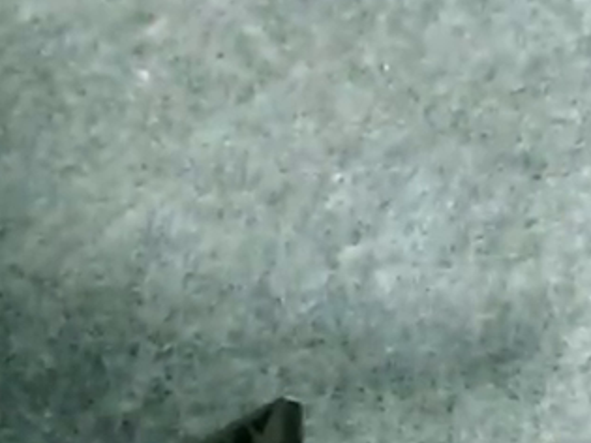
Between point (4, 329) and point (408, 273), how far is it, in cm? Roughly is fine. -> around 8 cm
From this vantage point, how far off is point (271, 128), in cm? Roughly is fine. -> around 16 cm
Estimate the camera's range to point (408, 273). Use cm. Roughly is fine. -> around 16 cm
